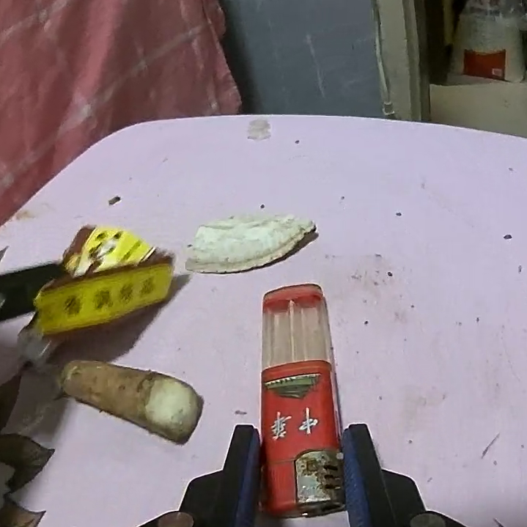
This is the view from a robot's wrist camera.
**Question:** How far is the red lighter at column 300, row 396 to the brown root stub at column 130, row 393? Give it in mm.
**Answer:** roughly 57 mm

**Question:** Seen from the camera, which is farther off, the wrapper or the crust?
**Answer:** the crust

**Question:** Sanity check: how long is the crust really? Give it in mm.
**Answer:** roughly 60 mm

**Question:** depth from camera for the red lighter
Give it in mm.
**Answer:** roughly 132 mm

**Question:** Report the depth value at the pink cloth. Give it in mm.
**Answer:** roughly 250 mm

